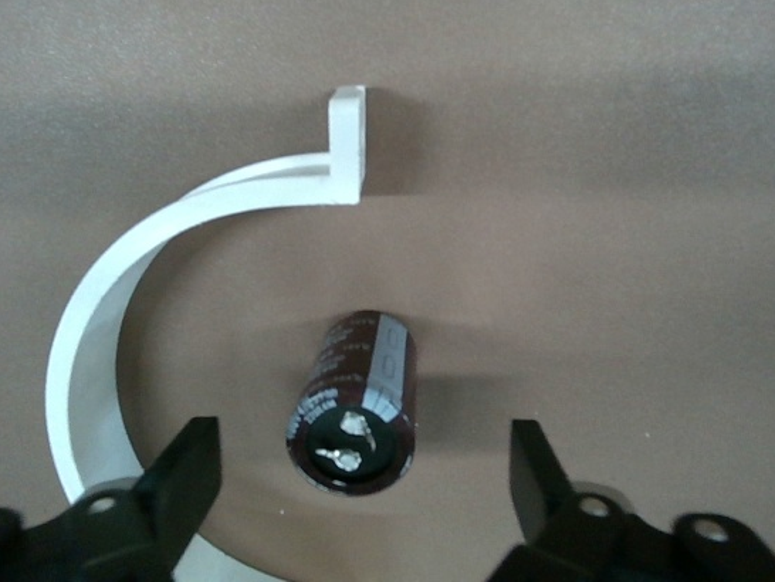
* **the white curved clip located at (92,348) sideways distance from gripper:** Left: 3.0 inches
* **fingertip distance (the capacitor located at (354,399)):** 2.0 inches
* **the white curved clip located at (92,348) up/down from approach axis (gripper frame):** Up: 1.4 inches
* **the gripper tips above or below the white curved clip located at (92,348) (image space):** Below
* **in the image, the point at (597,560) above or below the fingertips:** Below
